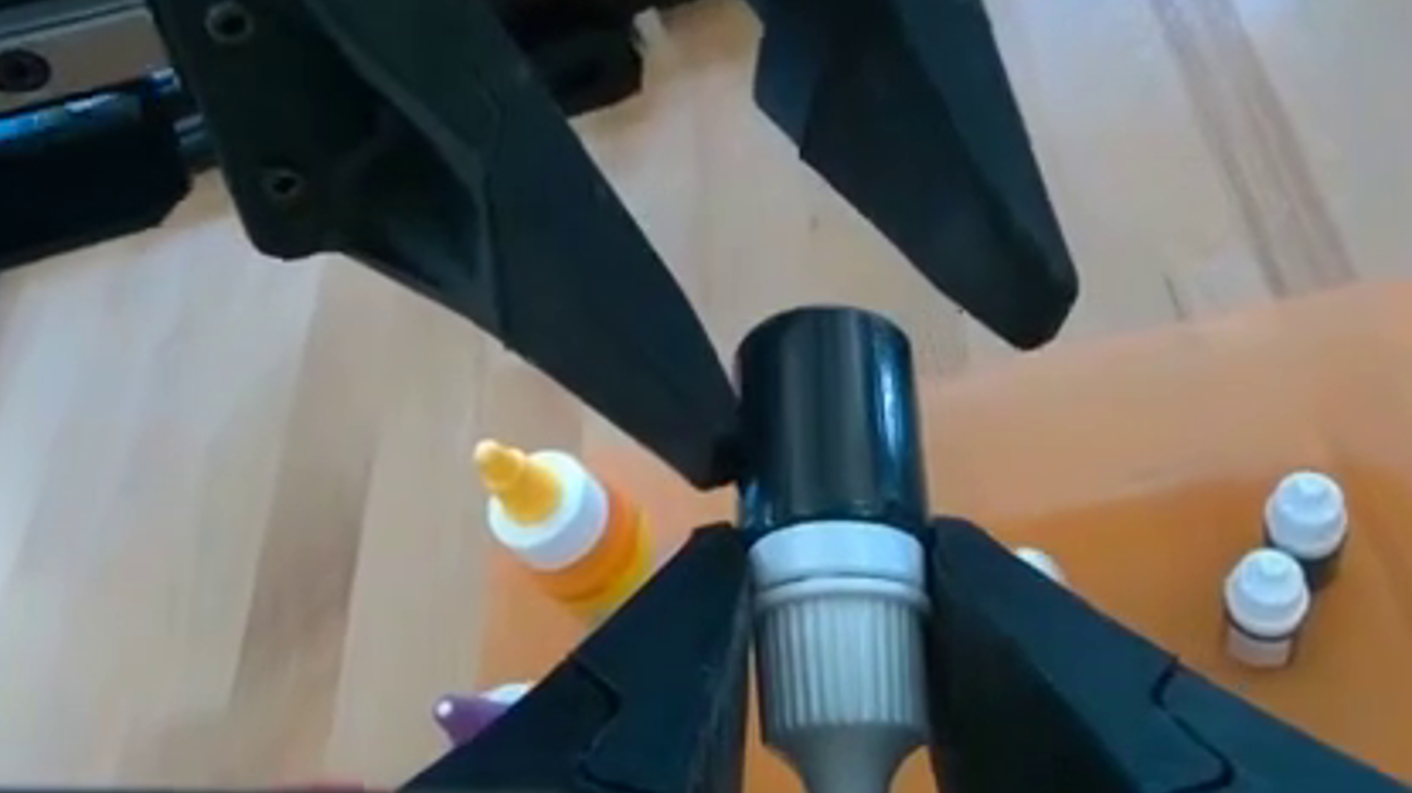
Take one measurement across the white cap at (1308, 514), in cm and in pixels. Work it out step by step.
Physical size ~ 2.2 cm
Edges: (1308, 471), (1308, 559)
Apparent size = 559 - 471 = 88 px
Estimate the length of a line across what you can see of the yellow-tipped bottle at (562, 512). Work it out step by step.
Physical size ~ 2.7 cm
Edges: (522, 559), (595, 474)
Apparent size = sqrt((595 - 522)**2 + (559 - 474)**2) = 112 px
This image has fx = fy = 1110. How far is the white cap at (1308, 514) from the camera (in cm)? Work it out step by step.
Distance from the camera = focal length * physical size / apparent size = 1110 * 2.2 / 88 = 27.8 cm
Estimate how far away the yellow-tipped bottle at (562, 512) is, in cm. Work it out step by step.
Distance from the camera = focal length * physical size / apparent size = 1110 * 2.7 / 112 = 26.8 cm
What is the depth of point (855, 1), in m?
0.138
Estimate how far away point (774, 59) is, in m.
0.167
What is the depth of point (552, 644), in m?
0.367
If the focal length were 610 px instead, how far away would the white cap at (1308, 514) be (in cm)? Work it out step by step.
Distance from the camera = focal length * physical size / apparent size = 610 * 2.2 / 88 = 15.2 cm
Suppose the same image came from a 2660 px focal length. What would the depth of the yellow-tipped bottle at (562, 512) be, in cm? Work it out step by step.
Distance from the camera = focal length * physical size / apparent size = 2660 * 2.7 / 112 = 64.1 cm
